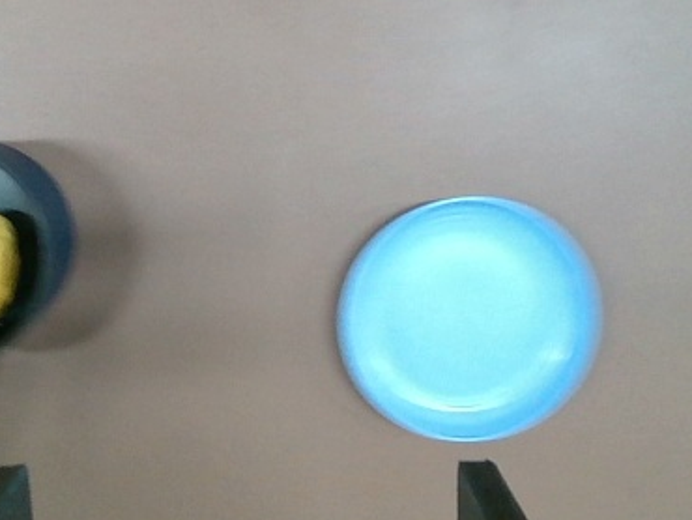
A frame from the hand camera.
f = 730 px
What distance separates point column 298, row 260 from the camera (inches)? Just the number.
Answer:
23.4
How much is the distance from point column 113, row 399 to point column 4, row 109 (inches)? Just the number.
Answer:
10.1
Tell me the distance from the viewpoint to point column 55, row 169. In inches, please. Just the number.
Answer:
22.5
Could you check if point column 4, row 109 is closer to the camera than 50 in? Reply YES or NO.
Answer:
YES.
